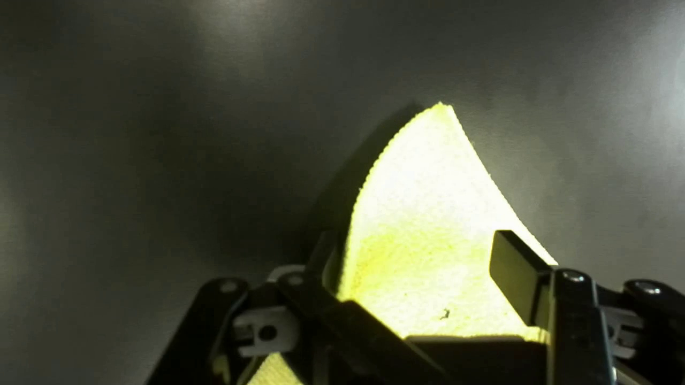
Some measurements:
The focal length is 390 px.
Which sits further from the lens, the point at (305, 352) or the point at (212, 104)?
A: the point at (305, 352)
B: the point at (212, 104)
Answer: B
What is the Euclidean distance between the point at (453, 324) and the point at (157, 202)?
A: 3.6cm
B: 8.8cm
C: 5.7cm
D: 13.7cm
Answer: D
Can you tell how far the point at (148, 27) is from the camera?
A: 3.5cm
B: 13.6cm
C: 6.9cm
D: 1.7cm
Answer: B
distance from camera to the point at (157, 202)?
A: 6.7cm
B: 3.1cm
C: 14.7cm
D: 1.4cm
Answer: C
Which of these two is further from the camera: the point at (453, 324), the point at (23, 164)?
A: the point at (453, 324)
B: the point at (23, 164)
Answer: A
